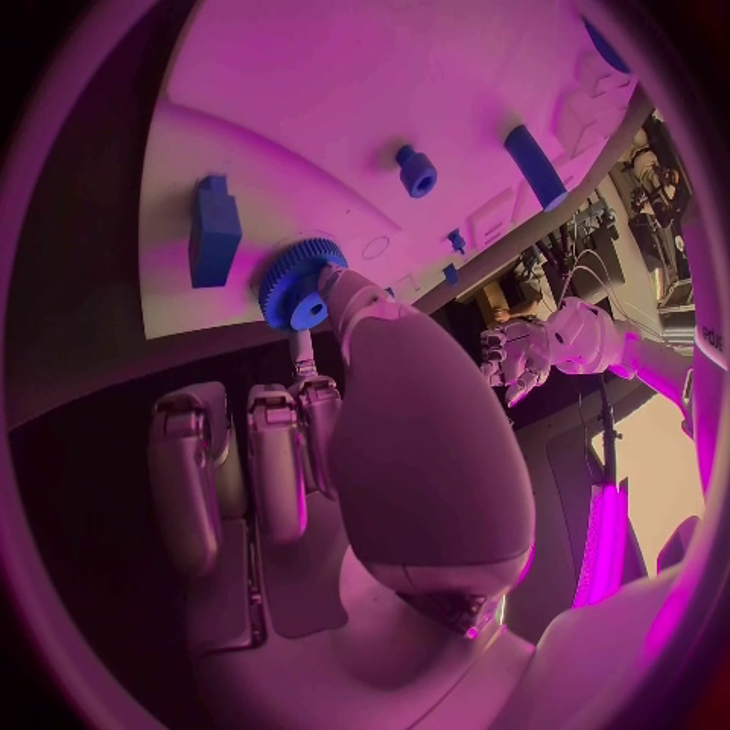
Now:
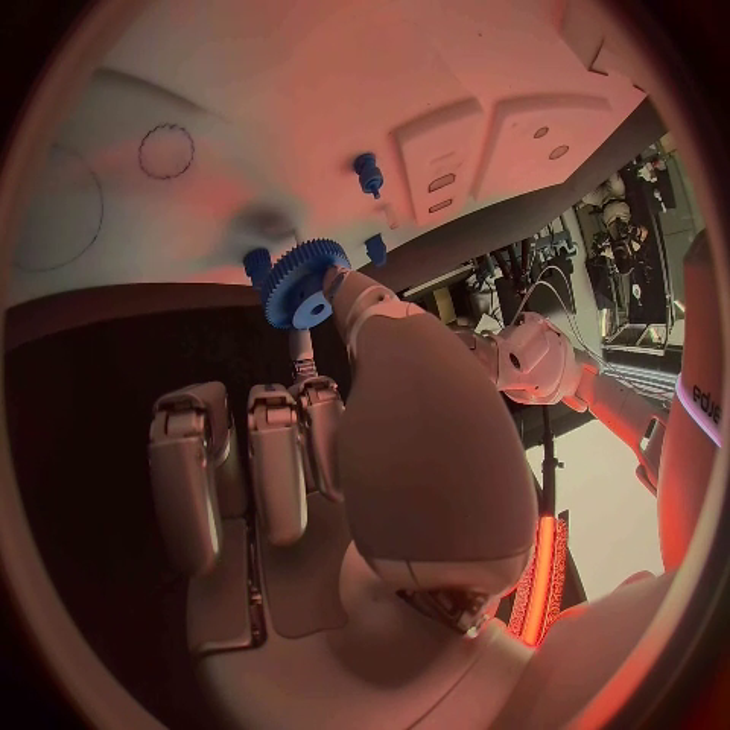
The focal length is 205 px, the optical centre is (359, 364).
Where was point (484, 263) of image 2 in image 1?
[530, 252]
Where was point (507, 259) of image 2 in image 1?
[548, 244]
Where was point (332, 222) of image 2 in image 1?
[428, 264]
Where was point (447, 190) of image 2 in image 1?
[497, 230]
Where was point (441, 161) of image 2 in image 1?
[493, 220]
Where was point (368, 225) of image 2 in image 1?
[447, 260]
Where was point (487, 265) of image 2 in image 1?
[533, 252]
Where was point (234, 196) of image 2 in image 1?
[390, 262]
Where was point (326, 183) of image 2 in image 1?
[432, 246]
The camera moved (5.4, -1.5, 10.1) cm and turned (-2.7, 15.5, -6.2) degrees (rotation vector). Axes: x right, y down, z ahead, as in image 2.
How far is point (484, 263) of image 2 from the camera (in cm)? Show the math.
Same point in image 1: (530, 252)
Lens distortion: too large to triangulate
Depth ≈ 108.7 cm
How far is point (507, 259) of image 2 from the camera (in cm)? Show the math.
Same point in image 1: (548, 244)
Lens distortion: too large to triangulate
Depth ≈ 60.1 cm
